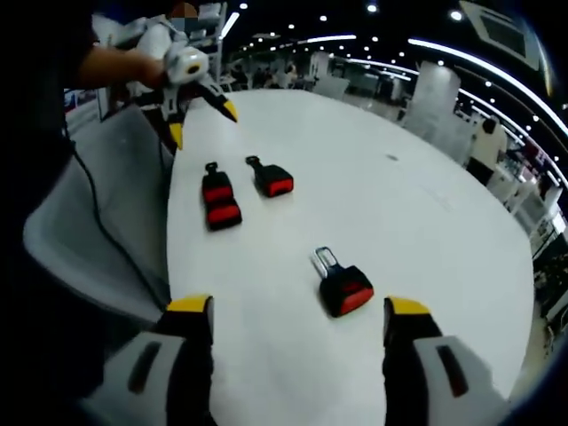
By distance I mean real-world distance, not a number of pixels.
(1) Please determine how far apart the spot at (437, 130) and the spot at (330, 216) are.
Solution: approximately 11.1 ft
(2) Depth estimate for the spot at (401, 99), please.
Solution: approximately 11.9 ft
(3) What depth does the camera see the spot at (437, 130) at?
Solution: approximately 7.1 ft
